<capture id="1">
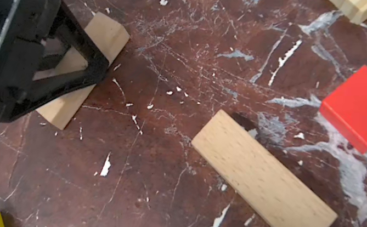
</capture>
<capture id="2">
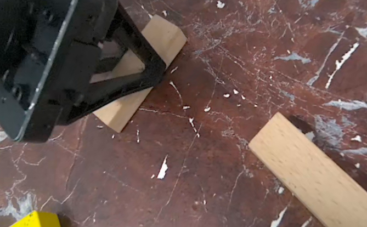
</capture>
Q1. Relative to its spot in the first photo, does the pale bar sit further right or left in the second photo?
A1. right

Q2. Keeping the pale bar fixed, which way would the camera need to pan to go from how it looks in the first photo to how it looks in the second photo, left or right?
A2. left

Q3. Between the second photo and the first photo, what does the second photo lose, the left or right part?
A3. right

